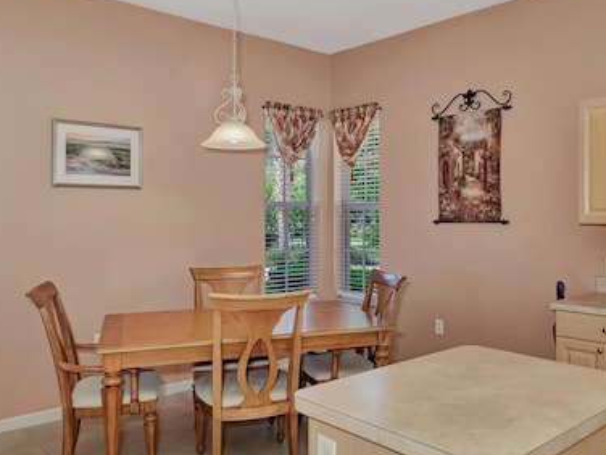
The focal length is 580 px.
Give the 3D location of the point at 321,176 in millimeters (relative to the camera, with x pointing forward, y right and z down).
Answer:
(5552, 189, -484)

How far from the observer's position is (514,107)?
399 centimetres

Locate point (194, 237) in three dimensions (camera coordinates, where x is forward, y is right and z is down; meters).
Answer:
(4.74, -0.84, 0.08)

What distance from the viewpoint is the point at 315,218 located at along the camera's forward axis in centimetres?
553

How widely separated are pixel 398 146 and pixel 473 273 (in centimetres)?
128

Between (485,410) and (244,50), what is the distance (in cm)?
412

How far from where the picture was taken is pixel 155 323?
3.47 metres

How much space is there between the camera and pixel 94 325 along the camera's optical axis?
4298mm

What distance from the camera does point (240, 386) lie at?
3.02m

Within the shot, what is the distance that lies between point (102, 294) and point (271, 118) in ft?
6.40

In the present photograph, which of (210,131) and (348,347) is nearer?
(348,347)

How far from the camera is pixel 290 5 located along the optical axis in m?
4.25

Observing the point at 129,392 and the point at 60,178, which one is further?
the point at 60,178

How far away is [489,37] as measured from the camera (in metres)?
4.15

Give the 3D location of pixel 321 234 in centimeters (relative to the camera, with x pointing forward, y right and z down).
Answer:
(553, 19, 7)

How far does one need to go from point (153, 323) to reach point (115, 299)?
1.04 metres

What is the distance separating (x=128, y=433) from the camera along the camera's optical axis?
12.5 feet

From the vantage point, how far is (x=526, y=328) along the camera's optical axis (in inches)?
153

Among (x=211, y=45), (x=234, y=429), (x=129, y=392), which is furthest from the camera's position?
(x=211, y=45)

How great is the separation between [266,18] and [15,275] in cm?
253

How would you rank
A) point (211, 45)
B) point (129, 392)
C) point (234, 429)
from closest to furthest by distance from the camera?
point (129, 392) → point (234, 429) → point (211, 45)

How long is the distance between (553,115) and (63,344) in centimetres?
332

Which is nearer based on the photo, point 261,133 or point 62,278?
point 62,278
